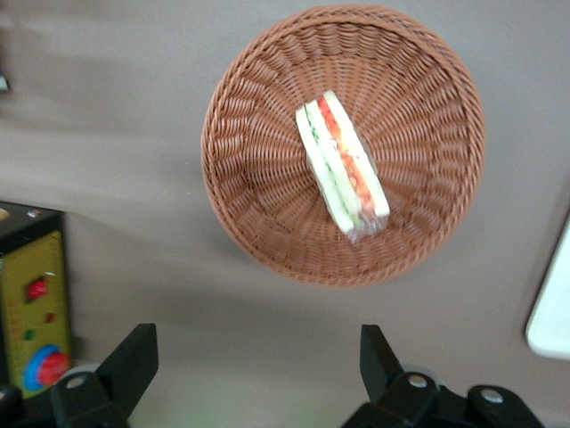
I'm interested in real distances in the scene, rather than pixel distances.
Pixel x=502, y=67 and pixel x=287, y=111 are 237 mm apart.
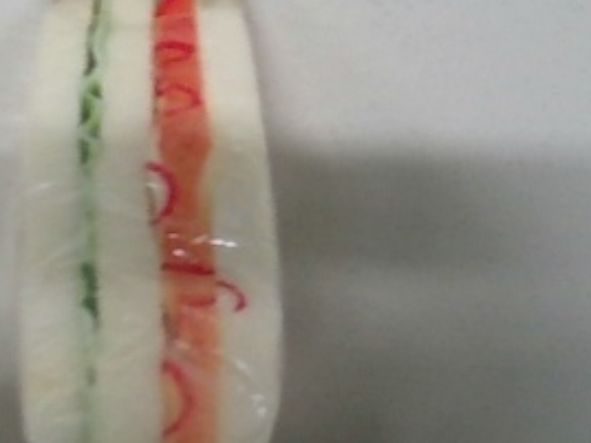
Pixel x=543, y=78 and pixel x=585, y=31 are 15 mm apart.
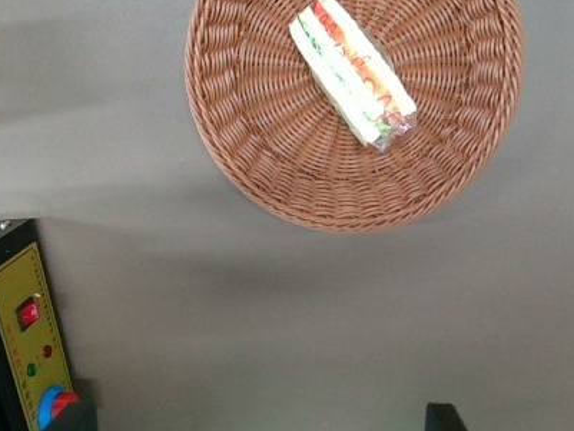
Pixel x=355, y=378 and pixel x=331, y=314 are 89 mm apart.
